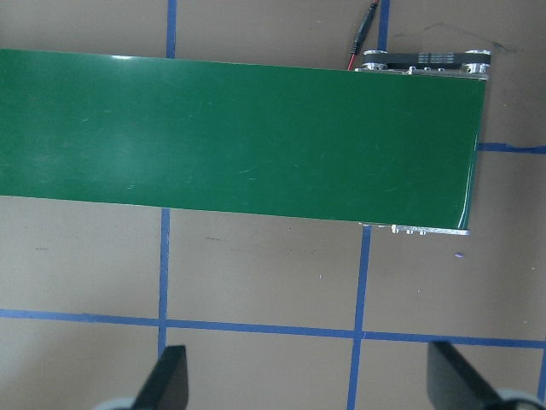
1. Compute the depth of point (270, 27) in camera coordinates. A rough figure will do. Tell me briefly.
Looks like 45 centimetres.
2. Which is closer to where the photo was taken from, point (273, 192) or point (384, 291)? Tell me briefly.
Point (273, 192).
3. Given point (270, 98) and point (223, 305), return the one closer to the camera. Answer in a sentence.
It looks like point (270, 98) is nearer.
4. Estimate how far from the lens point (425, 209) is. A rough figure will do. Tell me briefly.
Around 41 centimetres.
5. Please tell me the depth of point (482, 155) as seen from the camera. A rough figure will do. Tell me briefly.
46 centimetres.
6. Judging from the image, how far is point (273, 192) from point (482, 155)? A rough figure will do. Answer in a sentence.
It's about 26 centimetres.
